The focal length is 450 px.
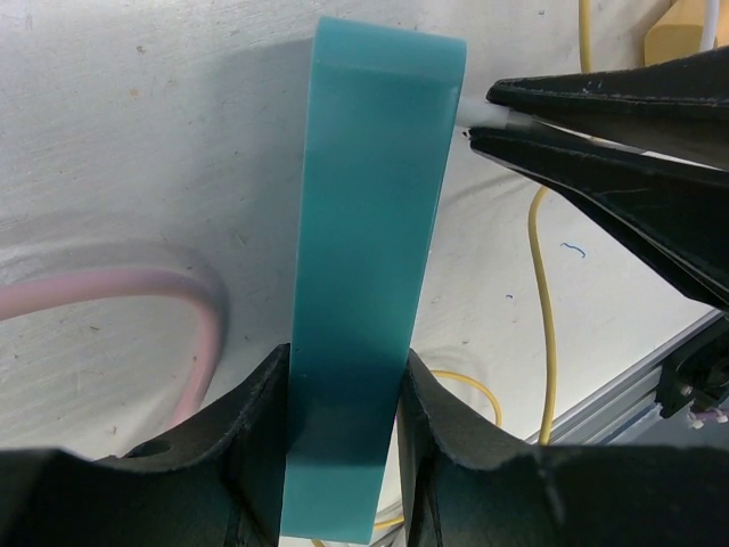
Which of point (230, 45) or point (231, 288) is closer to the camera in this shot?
point (230, 45)

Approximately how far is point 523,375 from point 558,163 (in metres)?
0.18

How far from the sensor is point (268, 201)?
139mm

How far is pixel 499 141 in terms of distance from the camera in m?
0.11

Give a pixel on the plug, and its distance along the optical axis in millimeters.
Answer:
(478, 111), 115 millimeters

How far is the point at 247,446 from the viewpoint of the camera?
3.05 inches

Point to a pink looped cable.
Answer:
(172,286)

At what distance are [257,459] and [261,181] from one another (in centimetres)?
8.3

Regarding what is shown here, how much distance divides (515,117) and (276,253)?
0.276ft

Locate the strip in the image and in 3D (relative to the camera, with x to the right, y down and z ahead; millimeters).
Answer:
[370, 275], at (0, 0, 106)

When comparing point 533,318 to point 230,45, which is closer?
point 230,45

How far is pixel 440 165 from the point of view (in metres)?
0.10

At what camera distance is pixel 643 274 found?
10.71 inches

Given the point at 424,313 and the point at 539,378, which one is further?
the point at 539,378

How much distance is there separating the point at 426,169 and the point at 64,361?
12.0cm

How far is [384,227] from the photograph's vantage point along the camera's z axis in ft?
0.33

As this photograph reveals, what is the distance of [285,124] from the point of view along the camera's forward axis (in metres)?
0.13

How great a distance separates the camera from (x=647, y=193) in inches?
3.28

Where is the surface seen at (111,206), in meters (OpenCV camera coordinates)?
(-0.071, -0.019, 0.119)

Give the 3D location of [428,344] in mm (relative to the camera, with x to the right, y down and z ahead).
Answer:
(26, 31, 205)
